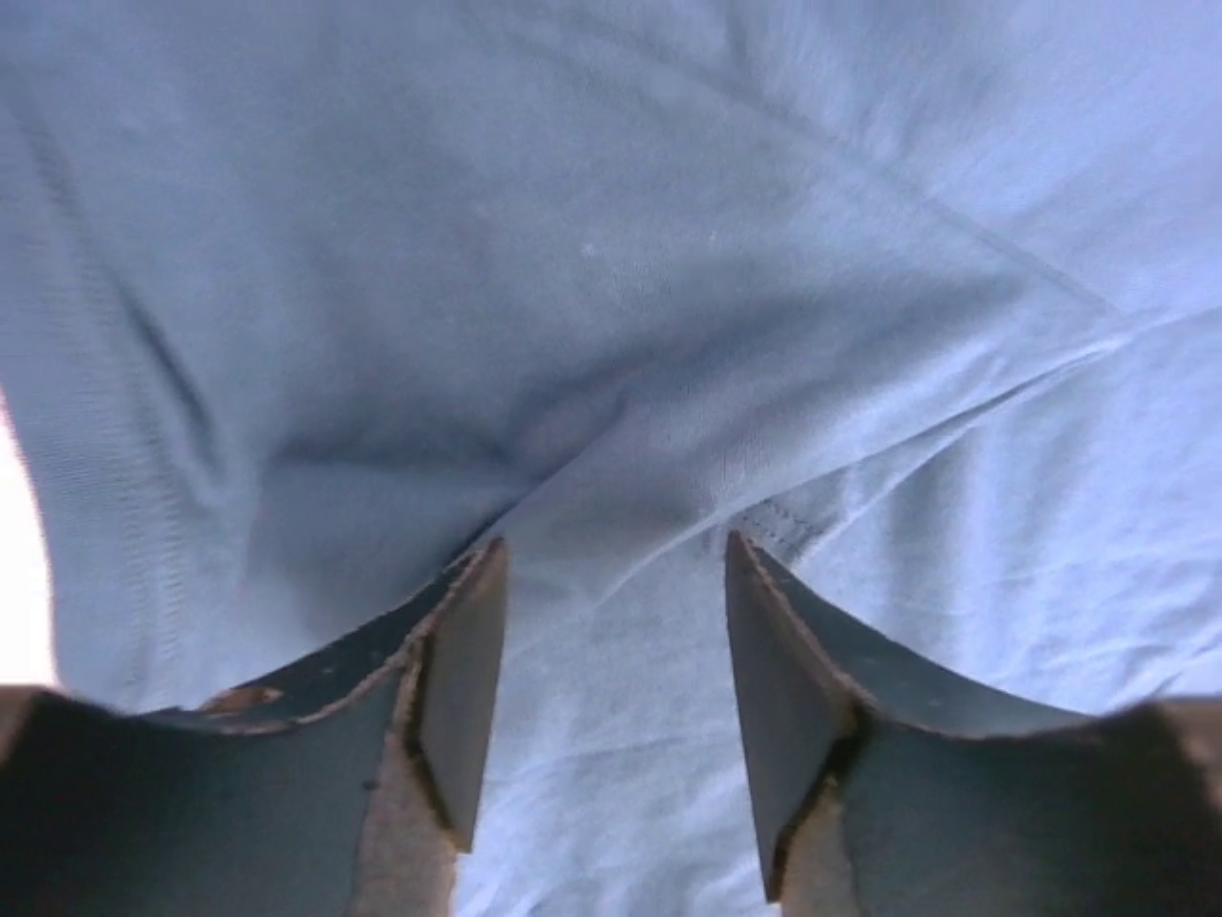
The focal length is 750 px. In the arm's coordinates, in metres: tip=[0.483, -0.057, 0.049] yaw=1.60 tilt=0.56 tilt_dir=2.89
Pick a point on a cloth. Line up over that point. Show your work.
Cloth: at (379, 285)
Spot straight below the gripper: (606, 536)
Offset right in the picture ~ -0.043 m
Offset up in the picture ~ 0.051 m
Picture right, in the arm's axes = (cos(yaw), sin(yaw)) = (cos(1.60), sin(1.60)) = (-0.029, 1.000)
Picture up, in the arm's axes = (-sin(yaw), cos(yaw)) = (-1.000, -0.029)
Move = offset right * picture right + offset up * picture up = -0.043 * (-0.029, 1.000) + 0.051 * (-1.000, -0.029) = (-0.050, -0.044) m
Target = tip + move = (0.483, -0.057) + (-0.050, -0.044) = (0.433, -0.101) m
Distance to move = sqrt((-0.050)**2 + (-0.044)**2) = 0.067 m
Already lined up (within 0.02 m)? 0.067 >= 0.02, so no
